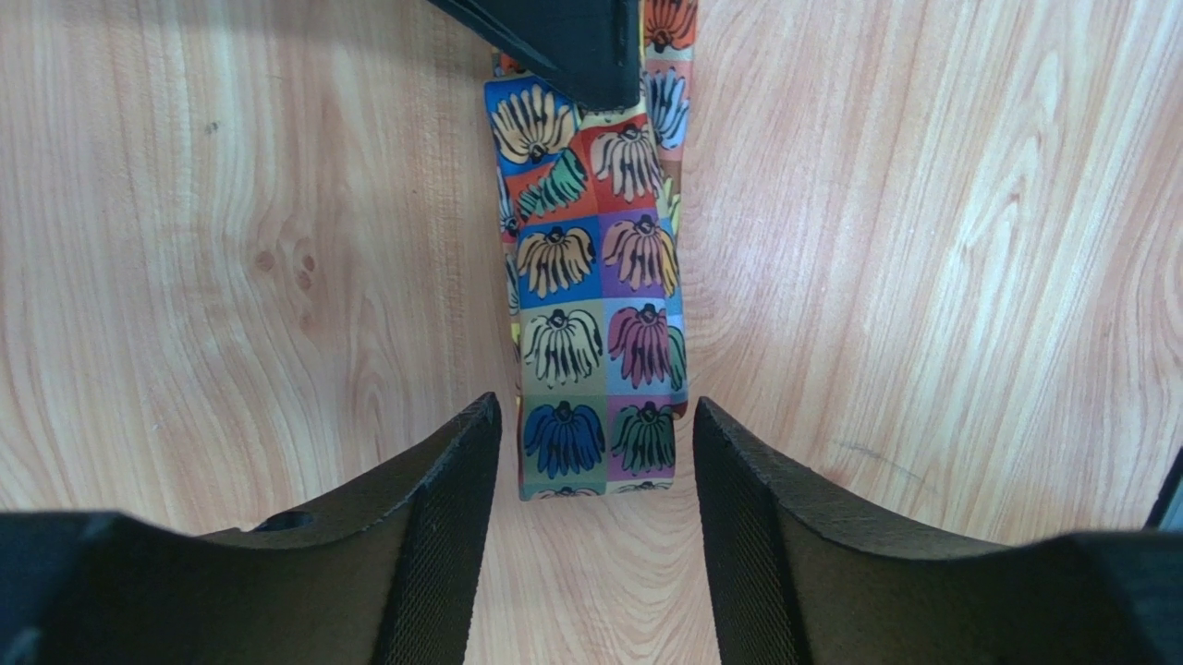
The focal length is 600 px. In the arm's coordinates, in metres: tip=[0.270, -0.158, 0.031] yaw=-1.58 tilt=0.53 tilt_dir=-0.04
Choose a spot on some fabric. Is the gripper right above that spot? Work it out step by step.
Fabric: at (589, 164)
Going straight down, the gripper lands at: (596, 414)
Error right in the image ≈ -0.002 m
Error up in the image ≈ 0.059 m
Image right, in the arm's axes = (cos(yaw), sin(yaw)) = (cos(-1.58), sin(-1.58)) = (-0.009, -1.000)
Image up, in the arm's axes = (-sin(yaw), cos(yaw)) = (1.000, -0.009)
Move = error right × image right + error up × image up = -0.002 × (-0.009, -1.000) + 0.059 × (1.000, -0.009) = (0.059, 0.001) m
Goal = tip + move = (0.270, -0.158) + (0.059, 0.001) = (0.329, -0.157) m
Length of the move = √(0.059² + 0.001²) = 0.059 m
Lined up (within 0.02 m)? 0.059 ≥ 0.02, so no
